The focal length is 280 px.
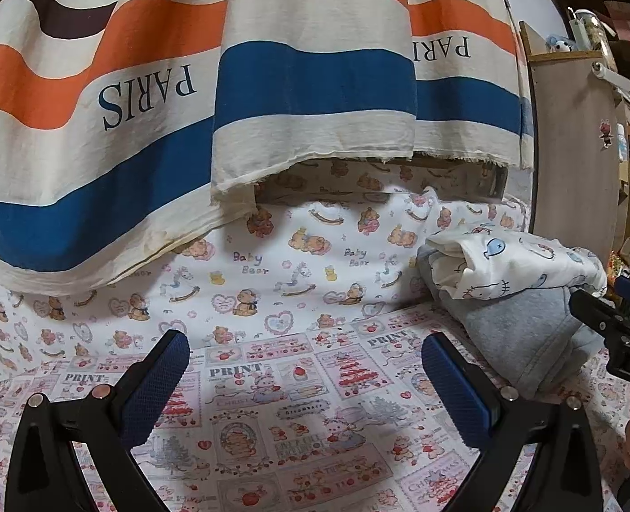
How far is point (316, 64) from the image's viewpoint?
206 millimetres

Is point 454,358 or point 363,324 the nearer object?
point 454,358

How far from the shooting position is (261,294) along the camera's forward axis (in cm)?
30.9

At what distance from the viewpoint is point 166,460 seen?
137 millimetres

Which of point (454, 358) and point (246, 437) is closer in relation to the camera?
point (454, 358)

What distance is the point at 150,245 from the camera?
23.4 centimetres

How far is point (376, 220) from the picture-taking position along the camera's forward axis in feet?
1.09

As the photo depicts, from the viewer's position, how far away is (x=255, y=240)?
285 mm

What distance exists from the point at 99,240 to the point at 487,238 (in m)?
0.35

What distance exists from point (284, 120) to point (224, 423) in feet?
0.81

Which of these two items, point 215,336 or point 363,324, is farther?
point 363,324

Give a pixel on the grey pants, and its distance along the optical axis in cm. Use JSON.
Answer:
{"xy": [525, 335], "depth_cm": 20.3}

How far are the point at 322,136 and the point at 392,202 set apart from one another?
0.14 metres

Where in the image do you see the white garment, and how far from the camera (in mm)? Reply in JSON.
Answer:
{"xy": [516, 262], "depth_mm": 207}

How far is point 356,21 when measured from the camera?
194 millimetres

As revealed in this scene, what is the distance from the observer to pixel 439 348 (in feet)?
0.31

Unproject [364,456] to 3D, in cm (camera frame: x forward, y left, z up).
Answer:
(15.8, -3.7, -14.4)

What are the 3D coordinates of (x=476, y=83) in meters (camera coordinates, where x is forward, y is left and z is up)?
(0.271, -0.222, 0.231)

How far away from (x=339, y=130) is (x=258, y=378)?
0.24 metres

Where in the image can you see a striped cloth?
[214,86]
